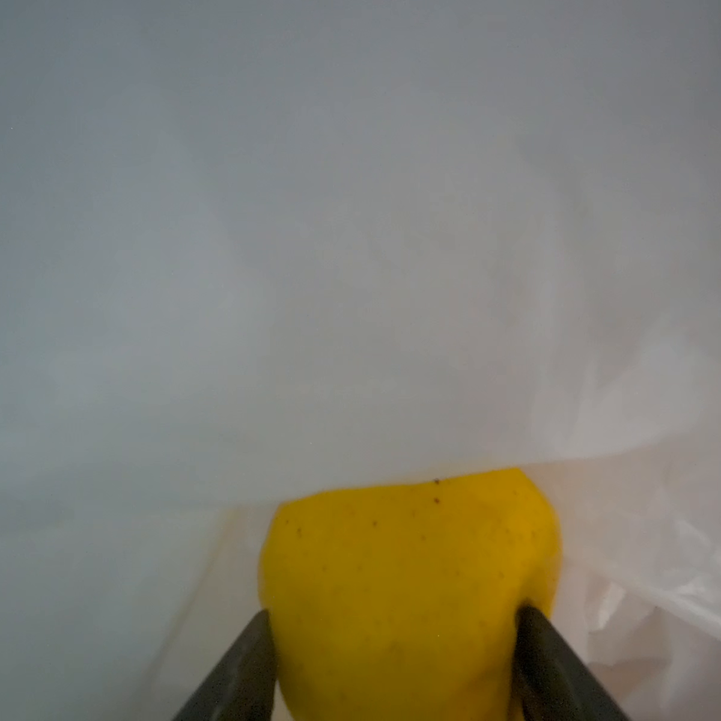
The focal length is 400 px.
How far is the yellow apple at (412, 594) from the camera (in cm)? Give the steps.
Actual size ~ 6.6 cm
Opposite edges: (258, 594), (555, 594)
Size in the image = 555 - 258 = 297 px
Depth = focal length * actual size / size in the image = 400 * 6.6 / 297 = 8.9 cm
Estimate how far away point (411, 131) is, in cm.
18.0
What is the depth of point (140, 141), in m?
0.249
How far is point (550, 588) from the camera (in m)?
0.092
